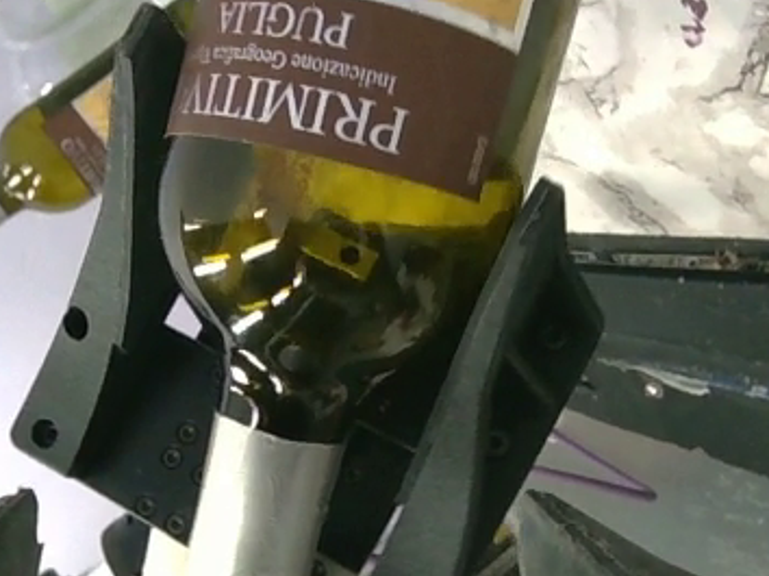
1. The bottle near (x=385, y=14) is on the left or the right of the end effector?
right
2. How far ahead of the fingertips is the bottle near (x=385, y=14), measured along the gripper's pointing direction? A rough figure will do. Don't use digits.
five centimetres
